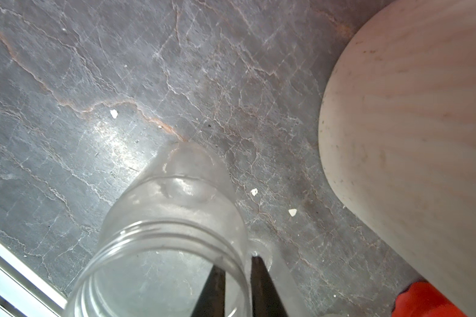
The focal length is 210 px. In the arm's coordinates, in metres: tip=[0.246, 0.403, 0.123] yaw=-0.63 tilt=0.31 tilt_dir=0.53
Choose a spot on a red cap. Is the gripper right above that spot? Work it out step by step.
Red cap: pixel (424, 315)
Spot straight below the gripper: (223, 190)
Error right in the image ≈ 0.235 m
Error up in the image ≈ -0.146 m
Image right, in the arm's axes = (cos(yaw), sin(yaw)) = (cos(-0.63), sin(-0.63)) = (0.808, -0.589)
Image up, in the arm's axes = (-sin(yaw), cos(yaw)) = (0.589, 0.808)
Move = error right * image right + error up * image up = 0.235 * (0.808, -0.589) + (-0.146) * (0.589, 0.808) = (0.104, -0.256) m
Goal = tip + move = (0.246, 0.403) + (0.104, -0.256) = (0.350, 0.147) m
Distance to move = sqrt(0.104^2 + (-0.256)^2) = 0.276 m
Lined up (within 0.02 m)? 0.276 >= 0.02, so no
